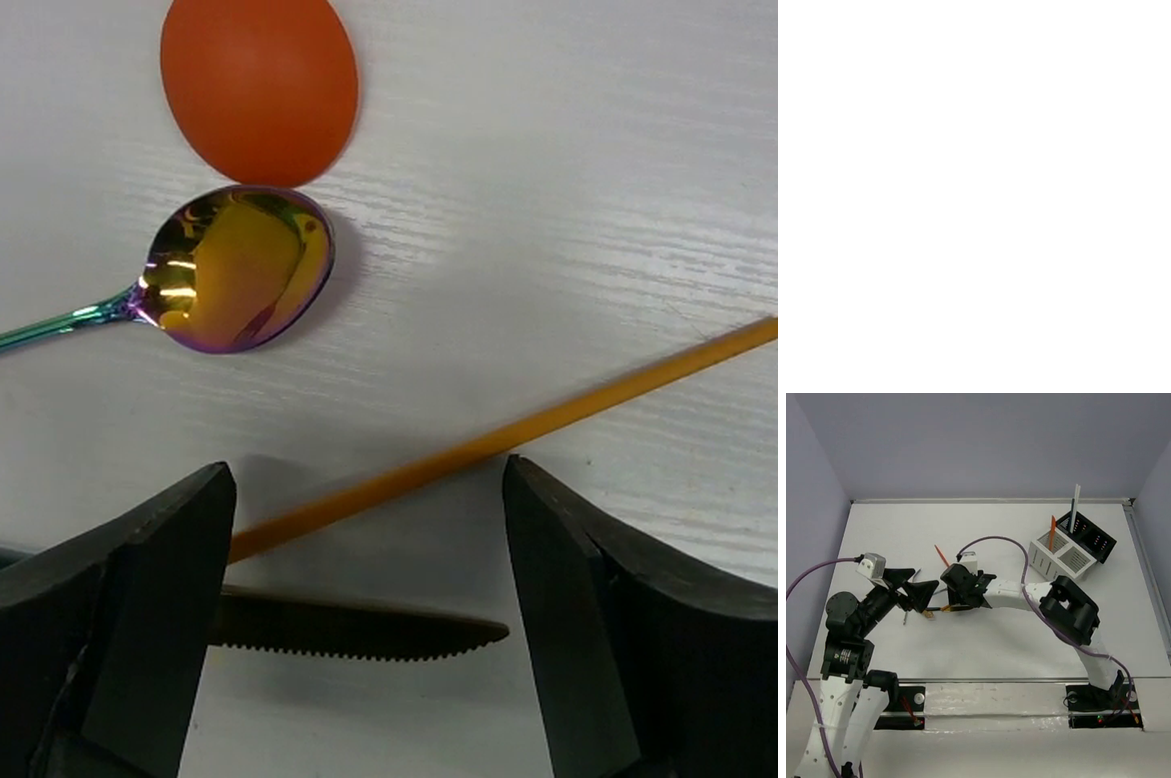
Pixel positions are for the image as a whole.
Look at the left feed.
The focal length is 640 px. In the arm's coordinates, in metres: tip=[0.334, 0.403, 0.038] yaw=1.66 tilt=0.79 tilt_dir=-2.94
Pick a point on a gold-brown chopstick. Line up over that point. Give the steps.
Gold-brown chopstick: pixel (518, 429)
Where the gripper would land: (370, 473)
Gap right in the image ≈ 0.034 m
Gap up in the image ≈ 0.011 m
Image right, in the arm's axes = (cos(yaw), sin(yaw)) = (cos(1.66), sin(1.66)) = (-0.089, 0.996)
Image up, in the arm's axes = (-sin(yaw), cos(yaw)) = (-0.996, -0.089)
Move = gap right × image right + gap up × image up = 0.034 × (-0.089, 0.996) + 0.011 × (-0.996, -0.089) = (-0.014, 0.033) m
New position = tip + move = (0.334, 0.403) + (-0.014, 0.033) = (0.320, 0.436) m
Distance to move = √((-0.014)² + 0.033²) = 0.036 m
Lined up before the move (within 0.02 m)? 0.036 ≥ 0.02, so no
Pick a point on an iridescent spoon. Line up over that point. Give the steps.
Iridescent spoon: pixel (234, 268)
Where the gripper would land: (370, 473)
Gap right in the image ≈ -0.023 m
Gap up in the image ≈ 0.046 m
Image right, in the arm's axes = (cos(yaw), sin(yaw)) = (cos(1.66), sin(1.66)) = (-0.089, 0.996)
Image up, in the arm's axes = (-sin(yaw), cos(yaw)) = (-0.996, -0.089)
Move = gap right × image right + gap up × image up = -0.023 × (-0.089, 0.996) + 0.046 × (-0.996, -0.089) = (-0.044, -0.027) m
New position = tip + move = (0.334, 0.403) + (-0.044, -0.027) = (0.290, 0.376) m
Distance to move = √((-0.044)² + (-0.027)²) = 0.052 m
Lined up before the move (within 0.02 m)? 0.052 ≥ 0.02, so no
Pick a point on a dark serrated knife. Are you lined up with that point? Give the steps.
Dark serrated knife: pixel (357, 623)
Where the gripper would land: (370, 473)
Gap right in the image ≈ -0.004 m
Gap up in the image ≈ -0.038 m
Image right, in the arm's axes = (cos(yaw), sin(yaw)) = (cos(1.66), sin(1.66)) = (-0.089, 0.996)
Image up, in the arm's axes = (-sin(yaw), cos(yaw)) = (-0.996, -0.089)
Move = gap right × image right + gap up × image up = -0.004 × (-0.089, 0.996) + (-0.038) × (-0.996, -0.089) = (0.038, -0.001) m
New position = tip + move = (0.334, 0.403) + (0.038, -0.001) = (0.372, 0.402) m
Distance to move = √(0.038² + (-0.001)²) = 0.038 m
Lined up (within 0.02 m)? 0.038 ≥ 0.02, so no
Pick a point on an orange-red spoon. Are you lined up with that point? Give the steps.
Orange-red spoon: pixel (259, 83)
Where the gripper would land: (370, 473)
Gap right in the image ≈ -0.018 m
Gap up in the image ≈ 0.084 m
Image right, in the arm's axes = (cos(yaw), sin(yaw)) = (cos(1.66), sin(1.66)) = (-0.089, 0.996)
Image up, in the arm's axes = (-sin(yaw), cos(yaw)) = (-0.996, -0.089)
Move = gap right × image right + gap up × image up = -0.018 × (-0.089, 0.996) + 0.084 × (-0.996, -0.089) = (-0.082, -0.025) m
New position = tip + move = (0.334, 0.403) + (-0.082, -0.025) = (0.252, 0.378) m
Distance to move = √((-0.082)² + (-0.025)²) = 0.086 m
Lined up (within 0.02 m)? 0.086 ≥ 0.02, so no
